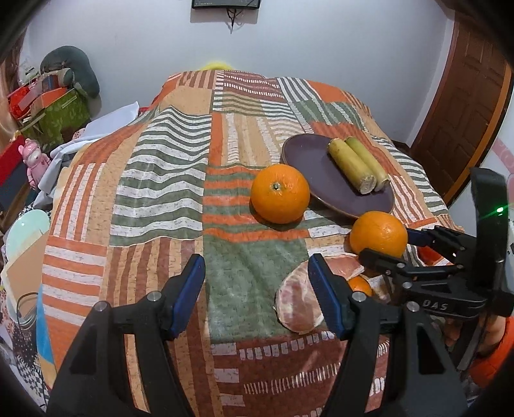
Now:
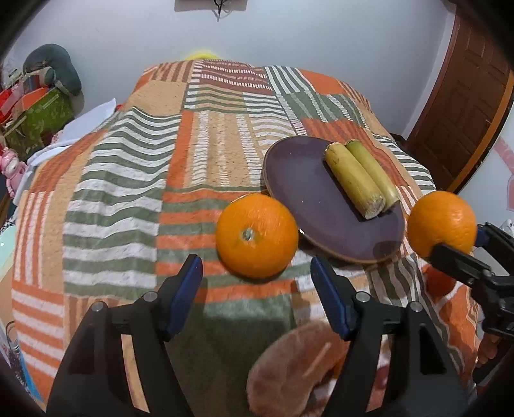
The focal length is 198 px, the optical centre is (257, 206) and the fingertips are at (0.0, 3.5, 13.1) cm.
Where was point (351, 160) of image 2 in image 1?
[349, 151]
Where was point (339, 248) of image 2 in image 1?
[340, 208]
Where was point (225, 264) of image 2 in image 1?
[256, 214]
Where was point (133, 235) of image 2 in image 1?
[185, 193]
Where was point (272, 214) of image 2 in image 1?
[292, 174]
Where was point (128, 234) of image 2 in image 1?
[180, 193]
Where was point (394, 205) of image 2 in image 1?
[384, 185]
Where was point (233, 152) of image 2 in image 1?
[257, 144]
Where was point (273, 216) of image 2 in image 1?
[293, 175]
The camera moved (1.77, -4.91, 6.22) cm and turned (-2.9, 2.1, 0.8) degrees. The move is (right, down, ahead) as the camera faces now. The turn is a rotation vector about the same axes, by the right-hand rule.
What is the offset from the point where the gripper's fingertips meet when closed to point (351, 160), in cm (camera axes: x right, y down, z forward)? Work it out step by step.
Same point in image 1: (349, 151)
Lens distortion: too large to triangulate
Depth by eye ≈ 22.5 cm
Right of the camera ≈ 11.9 cm
Down from the camera ≈ -5.8 cm
From the fingertips = (right, down, depth) - fingertips = (11.9, -5.8, 22.5) - (0.0, 3.5, 13.1) = (11.9, -9.3, 9.4) cm
Would the fingertips close on that exact spot? no
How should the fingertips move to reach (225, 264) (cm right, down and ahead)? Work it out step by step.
Same point in image 1: (256, 214)
Lens distortion: small
Without the rotation = (256, 214) rotated by (2.9, -2.1, -0.8) degrees = (249, 204)
Parallax in y = 204 - 264 = -60 px
Pixels from centre = 204 - 206 = -2 px
Depth = (focal length * move down - pixels from centre * move ahead) / parallax = (198 * (-4.91) - (-2) * 6.22) / (-60) = (-972.18 - (-12.44)) / (-60) = -959.74 / (-60) = 16.0 cm
Right of the camera ≈ -2.7 cm
Down from the camera ≈ 4.9 cm
From the fingertips = (right, down, depth) - fingertips = (-2.7, 4.9, 16.0) - (0.0, 3.5, 13.1) = (-2.7, 1.4, 2.9) cm
Would the fingertips close on that exact spot? no
